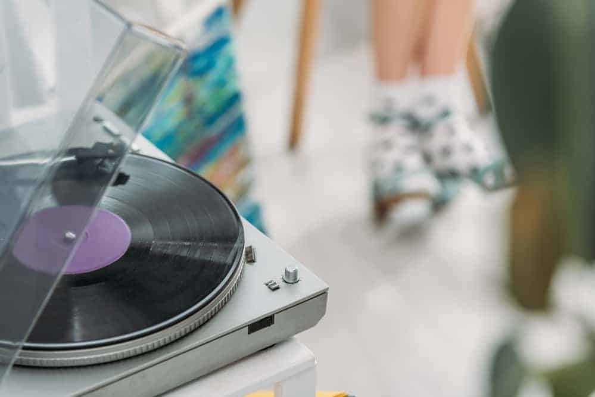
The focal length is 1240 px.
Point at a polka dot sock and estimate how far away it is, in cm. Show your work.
Pixel: (398, 152)
Edge pixels: (388, 86), (420, 216)
Apparent size = √((420 - 388)² + (216 - 86)²) = 134 px
Physical size ≈ 22.2 cm
Distance from the camera = focal length · physical size / apparent size = 1240 · 22.2 / 134 = 205.4 cm
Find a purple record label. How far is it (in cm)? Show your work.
Pixel: (64, 236)
Edge pixels: (15, 244), (131, 235)
Apparent size = √((131 - 15)² + (244 - 235)²) = 116 px
Physical size ≈ 9.7 cm
Distance from the camera = focal length · physical size / apparent size = 1240 · 9.7 / 116 = 103.7 cm
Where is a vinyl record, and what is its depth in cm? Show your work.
Pixel: (142, 265)
Edge pixels: (31, 363), (218, 192)
Apparent size = √((218 - 31)² + (363 - 192)²) = 253 px
Physical size ≈ 21.5 cm
Distance from the camera = focal length · physical size / apparent size = 1240 · 21.5 / 253 = 105.4 cm
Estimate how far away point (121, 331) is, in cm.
99.5
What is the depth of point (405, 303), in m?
1.841
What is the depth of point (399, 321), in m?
1.808
